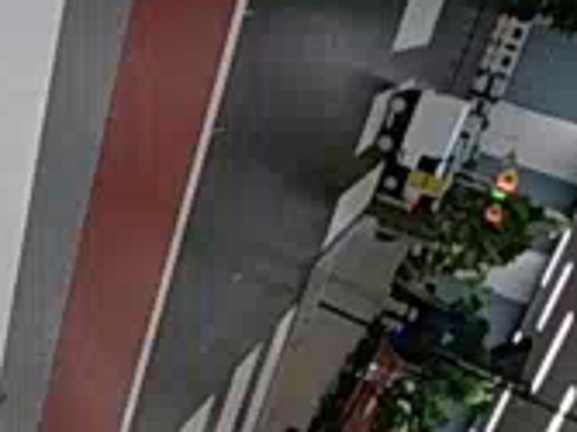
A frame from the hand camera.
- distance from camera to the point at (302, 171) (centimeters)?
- Roughly 500.5 centimeters from the viewpoint.
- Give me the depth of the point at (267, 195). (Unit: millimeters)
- The point at (267, 195) sits about 4437 millimeters away.
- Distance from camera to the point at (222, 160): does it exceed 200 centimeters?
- Yes.
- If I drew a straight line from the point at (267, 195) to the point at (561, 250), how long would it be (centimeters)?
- My estimate is 821.6 centimeters.
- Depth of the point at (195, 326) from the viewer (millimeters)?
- Somewhere near 4070 millimeters.
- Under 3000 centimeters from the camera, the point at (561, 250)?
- Yes.
